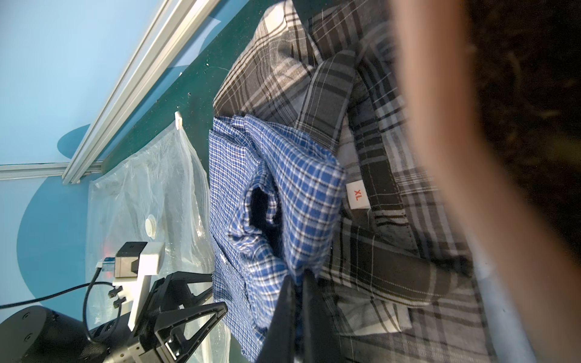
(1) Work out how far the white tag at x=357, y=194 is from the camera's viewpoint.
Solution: 0.164 meters
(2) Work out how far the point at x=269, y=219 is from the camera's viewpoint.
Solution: 0.122 meters
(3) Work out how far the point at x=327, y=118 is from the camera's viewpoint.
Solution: 0.167 meters
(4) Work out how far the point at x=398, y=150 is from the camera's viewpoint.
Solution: 0.145 meters
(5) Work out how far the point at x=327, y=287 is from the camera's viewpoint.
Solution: 0.164 meters
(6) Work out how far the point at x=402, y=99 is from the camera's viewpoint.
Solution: 0.143 meters
